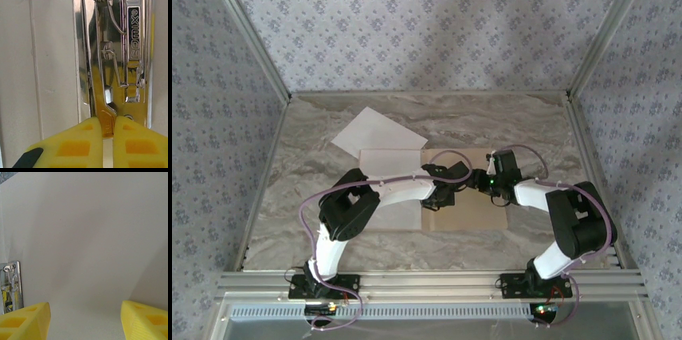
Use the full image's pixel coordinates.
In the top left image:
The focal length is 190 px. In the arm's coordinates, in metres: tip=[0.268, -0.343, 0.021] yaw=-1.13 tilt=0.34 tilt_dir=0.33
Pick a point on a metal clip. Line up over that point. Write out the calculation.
Metal clip: at (134, 39)
Spot straight below the gripper: (107, 127)
Error right in the picture ≈ 0.012 m
Error up in the picture ≈ 0.044 m
Picture right, in the arm's axes = (cos(yaw), sin(yaw)) = (cos(-1.13), sin(-1.13)) = (0.427, -0.904)
Picture up, in the arm's axes = (-sin(yaw), cos(yaw)) = (0.904, 0.427)
Move = error right * picture right + error up * picture up = 0.012 * (0.427, -0.904) + 0.044 * (0.904, 0.427) = (0.045, 0.008) m
Goal = tip + move = (0.268, -0.343) + (0.045, 0.008) = (0.313, -0.335) m
Distance to move = sqrt(0.045^2 + 0.008^2) = 0.046 m
Already lined up (within 0.02 m)? 0.046 >= 0.02, so no
